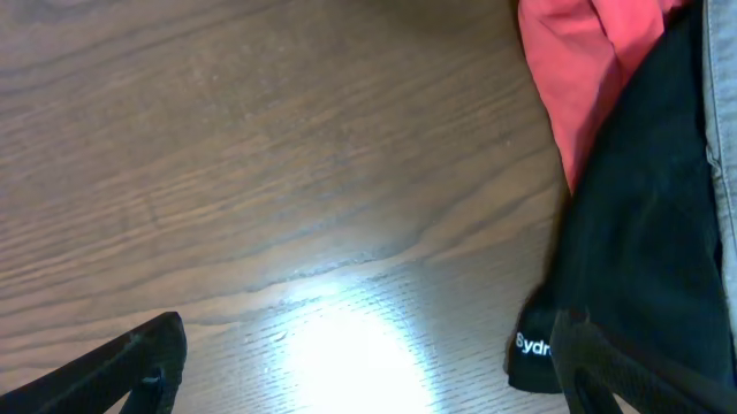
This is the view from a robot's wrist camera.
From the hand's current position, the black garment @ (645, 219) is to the right.
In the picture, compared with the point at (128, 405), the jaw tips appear higher.
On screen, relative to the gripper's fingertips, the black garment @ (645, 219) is higher.
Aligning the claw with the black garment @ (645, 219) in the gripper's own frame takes 0.171m to the right and 0.031m down.
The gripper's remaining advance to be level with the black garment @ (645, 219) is 0.133m.
